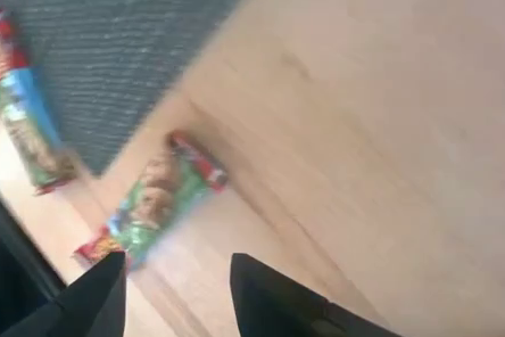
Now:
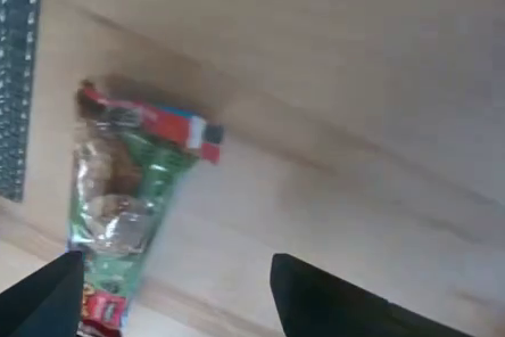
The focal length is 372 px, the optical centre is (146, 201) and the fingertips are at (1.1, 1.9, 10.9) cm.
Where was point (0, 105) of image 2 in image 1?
[122, 121]
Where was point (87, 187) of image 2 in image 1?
[147, 179]
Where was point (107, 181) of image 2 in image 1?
[160, 180]
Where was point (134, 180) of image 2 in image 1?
[175, 186]
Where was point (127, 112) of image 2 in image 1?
[188, 151]
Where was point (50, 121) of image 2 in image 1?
[146, 139]
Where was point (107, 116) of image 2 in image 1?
[177, 149]
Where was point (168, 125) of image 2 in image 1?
[204, 165]
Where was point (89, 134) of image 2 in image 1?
[163, 154]
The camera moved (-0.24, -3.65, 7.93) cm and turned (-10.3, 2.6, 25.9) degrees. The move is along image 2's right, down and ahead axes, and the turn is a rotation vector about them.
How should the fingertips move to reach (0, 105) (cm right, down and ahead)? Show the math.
In image 1: (122, 121)
Lens distortion: small
Corrected for the turn = (122, 121) rotated by (10.3, -2.6, -25.9) degrees = (54, 73)
Disparity in x = 54 - 0 = 54 px
Pixels from centre = 54 - 146 = -92 px
Depth = (focal length × move right - pixels from centre × move ahead) / disparity = (372 × (-0.24) - (-92) × 7.93) / 54 = (-89.28 - (-729.56)) / 54 = 640.28 / 54 = 11.9 cm
Right of the camera = (x - centre x) × depth / focal length = (0 - 146) × 11.9 / 372 = -4.7 cm
Down from the camera = (y - centre y) × depth / focal length = (105 - 201) × 11.9 / 372 = -3.1 cm
Offset = (right, down, depth) - fingertips = (-4.7, -3.1, 11.9) - (1.1, 1.9, 10.9) = (-5.8, -5.0, 1.0) cm
If I closed now, would that point be between the fingertips? no
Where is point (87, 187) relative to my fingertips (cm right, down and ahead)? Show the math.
In image 1: (147, 179)
Lens distortion: small
Corrected for the turn = (147, 179) rotated by (10.3, -2.6, -25.9) degrees = (105, 118)
Disparity in y = 118 - 187 = -69 px
Pixels from centre = 118 - 201 = -83 px
Depth = (focal length × move down - pixels from centre × move ahead) / disparity = (372 × (-3.65) - (-83) × 7.93) / (-69) = (-1357.8 - (-658.19)) / (-69) = -699.61 / (-69) = 10.1 cm
Right of the camera = (x - centre x) × depth / focal length = (87 - 146) × 10.1 / 372 = -1.6 cm
Down from the camera = (y - centre y) × depth / focal length = (187 - 201) × 10.1 / 372 = -0.4 cm
Offset = (right, down, depth) - fingertips = (-1.6, -0.4, 10.1) - (1.1, 1.9, 10.9) = (-2.7, -2.3, -0.8) cm
If I closed now, would that point be between the fingertips? no
